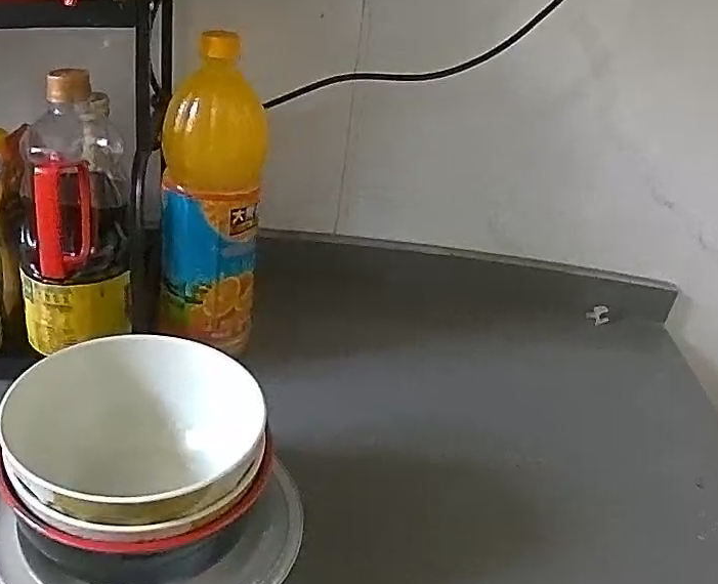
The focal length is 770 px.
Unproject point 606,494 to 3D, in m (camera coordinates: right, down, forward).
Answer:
(0.222, 0.165, 0.631)

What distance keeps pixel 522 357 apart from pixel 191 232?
36.9 cm

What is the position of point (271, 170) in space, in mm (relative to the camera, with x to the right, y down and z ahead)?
(-86, -127, 785)

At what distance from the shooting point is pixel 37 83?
69.4cm

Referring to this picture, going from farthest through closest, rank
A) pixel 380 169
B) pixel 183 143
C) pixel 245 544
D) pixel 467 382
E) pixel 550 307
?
1. pixel 550 307
2. pixel 380 169
3. pixel 467 382
4. pixel 183 143
5. pixel 245 544

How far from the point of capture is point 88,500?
360 mm

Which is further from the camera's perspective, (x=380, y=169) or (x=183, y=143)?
(x=380, y=169)

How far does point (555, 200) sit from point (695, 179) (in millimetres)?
179

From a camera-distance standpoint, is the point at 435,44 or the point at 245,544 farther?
the point at 435,44

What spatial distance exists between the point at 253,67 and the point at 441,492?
0.430 meters

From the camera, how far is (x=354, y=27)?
71.1 cm

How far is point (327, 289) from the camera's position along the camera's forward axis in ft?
2.709

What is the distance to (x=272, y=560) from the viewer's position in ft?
1.475

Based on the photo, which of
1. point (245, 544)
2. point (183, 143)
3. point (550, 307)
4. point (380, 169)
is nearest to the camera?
point (245, 544)

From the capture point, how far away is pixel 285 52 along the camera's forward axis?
28.29 inches

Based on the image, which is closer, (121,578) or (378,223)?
(121,578)

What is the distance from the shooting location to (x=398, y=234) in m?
0.838

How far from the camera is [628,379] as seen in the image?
2.591ft

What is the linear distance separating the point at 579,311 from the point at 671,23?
1.156ft

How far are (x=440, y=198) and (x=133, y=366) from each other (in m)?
0.436

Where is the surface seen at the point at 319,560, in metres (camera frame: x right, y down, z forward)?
(-0.025, 0.189, 0.518)

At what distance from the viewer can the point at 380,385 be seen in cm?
70.2

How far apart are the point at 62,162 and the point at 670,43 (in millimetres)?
613
